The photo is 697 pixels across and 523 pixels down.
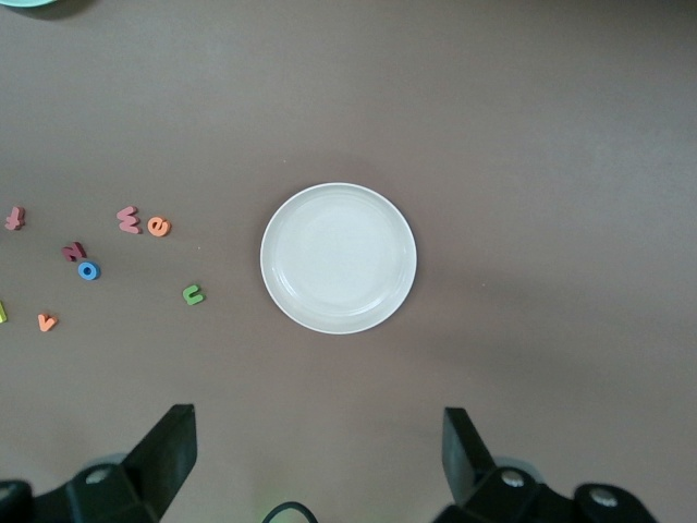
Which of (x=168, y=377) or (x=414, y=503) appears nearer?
(x=168, y=377)

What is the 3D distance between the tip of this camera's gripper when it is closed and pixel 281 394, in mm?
482

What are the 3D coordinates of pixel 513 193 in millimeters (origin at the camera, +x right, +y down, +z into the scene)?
(206, -89, 534)

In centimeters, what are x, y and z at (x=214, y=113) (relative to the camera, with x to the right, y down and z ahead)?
(-17.0, -18.5, 52.1)

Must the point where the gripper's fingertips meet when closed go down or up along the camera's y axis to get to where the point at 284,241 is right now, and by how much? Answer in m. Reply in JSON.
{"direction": "up", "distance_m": 0.088}

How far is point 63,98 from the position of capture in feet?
1.711

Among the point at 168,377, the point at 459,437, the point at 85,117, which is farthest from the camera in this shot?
the point at 168,377

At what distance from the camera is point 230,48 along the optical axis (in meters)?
0.501

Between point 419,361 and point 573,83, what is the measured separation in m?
0.404

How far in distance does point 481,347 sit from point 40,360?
2.108 feet

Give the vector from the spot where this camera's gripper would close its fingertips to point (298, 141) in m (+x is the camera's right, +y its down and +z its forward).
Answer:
(-0.054, -0.212, 0.362)

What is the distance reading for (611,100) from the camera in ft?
1.653

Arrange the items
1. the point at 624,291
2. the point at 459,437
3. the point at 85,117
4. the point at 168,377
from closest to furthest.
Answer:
1. the point at 459,437
2. the point at 85,117
3. the point at 624,291
4. the point at 168,377

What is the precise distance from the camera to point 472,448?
0.119 m

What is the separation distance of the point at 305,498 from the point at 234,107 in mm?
588

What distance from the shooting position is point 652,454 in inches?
24.45

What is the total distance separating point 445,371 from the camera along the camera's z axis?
1.963 ft

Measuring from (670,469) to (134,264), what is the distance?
0.834m

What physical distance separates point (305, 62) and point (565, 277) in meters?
0.432

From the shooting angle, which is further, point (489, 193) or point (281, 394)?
point (281, 394)

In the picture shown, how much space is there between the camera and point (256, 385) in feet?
2.018

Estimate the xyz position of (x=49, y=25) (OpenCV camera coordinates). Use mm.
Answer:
(-361, -285, 501)

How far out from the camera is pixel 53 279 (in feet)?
1.911

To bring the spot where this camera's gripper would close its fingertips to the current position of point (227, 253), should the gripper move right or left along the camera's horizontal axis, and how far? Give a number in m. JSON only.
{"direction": "left", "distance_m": 0.156}

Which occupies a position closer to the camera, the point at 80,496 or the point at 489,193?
the point at 80,496

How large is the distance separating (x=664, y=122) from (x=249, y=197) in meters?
0.522

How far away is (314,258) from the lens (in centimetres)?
55.6
